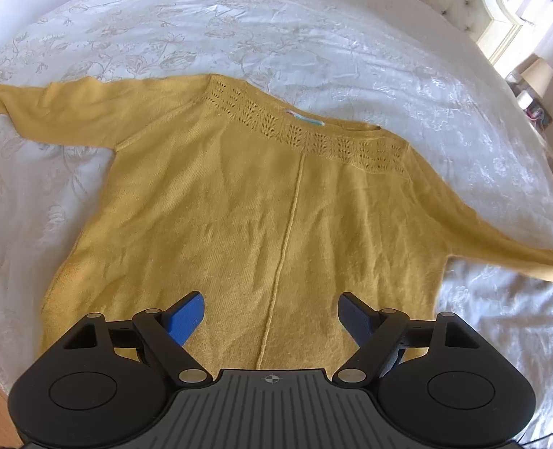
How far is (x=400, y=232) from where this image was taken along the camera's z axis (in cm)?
28.9

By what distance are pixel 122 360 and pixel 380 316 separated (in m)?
0.095

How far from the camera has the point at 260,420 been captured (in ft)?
0.147

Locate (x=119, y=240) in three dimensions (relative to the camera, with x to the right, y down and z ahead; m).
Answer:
(-0.148, 0.014, 0.220)

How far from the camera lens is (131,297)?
0.201 meters

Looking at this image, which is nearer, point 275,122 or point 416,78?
point 275,122

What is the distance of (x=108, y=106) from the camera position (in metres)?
0.286

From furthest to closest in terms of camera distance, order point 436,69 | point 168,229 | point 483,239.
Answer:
point 436,69 → point 483,239 → point 168,229

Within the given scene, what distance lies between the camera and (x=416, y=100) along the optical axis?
1.496 ft

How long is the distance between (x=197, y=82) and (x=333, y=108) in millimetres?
206

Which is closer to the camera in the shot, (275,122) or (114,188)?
(114,188)

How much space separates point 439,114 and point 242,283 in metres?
0.532

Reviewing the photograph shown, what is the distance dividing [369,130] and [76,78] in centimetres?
47.5

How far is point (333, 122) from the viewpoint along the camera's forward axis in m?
0.356

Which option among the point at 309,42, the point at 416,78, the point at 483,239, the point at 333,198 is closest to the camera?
the point at 333,198

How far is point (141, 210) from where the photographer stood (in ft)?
0.787

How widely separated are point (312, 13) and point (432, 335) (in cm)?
81.8

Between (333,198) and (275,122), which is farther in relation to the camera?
(275,122)

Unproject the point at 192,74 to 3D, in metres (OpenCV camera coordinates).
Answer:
(-0.126, -0.230, 0.345)

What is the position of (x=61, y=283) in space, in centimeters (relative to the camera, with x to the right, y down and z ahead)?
(-19.5, 5.2, 17.9)

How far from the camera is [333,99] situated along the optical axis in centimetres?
38.0

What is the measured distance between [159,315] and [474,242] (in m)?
0.408

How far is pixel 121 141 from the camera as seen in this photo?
0.269 metres
